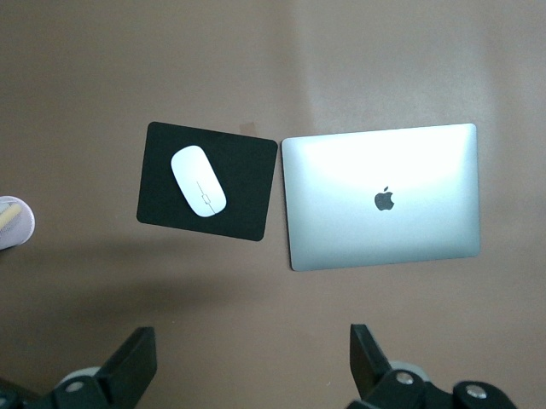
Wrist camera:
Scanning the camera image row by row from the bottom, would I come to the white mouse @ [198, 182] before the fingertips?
No.
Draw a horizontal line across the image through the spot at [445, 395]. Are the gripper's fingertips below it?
No.
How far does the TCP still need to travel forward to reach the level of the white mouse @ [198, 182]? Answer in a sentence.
The fingertips would draw level with the white mouse @ [198, 182] after a forward move of 34.6 cm.
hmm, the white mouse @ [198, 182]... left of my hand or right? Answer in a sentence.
In this image, the white mouse @ [198, 182] sits on the gripper's left.
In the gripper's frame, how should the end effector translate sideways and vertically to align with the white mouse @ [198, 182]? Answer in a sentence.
The sideways and vertical offset from the gripper's axis to the white mouse @ [198, 182] is 10.8 cm to the left and 7.1 cm up.
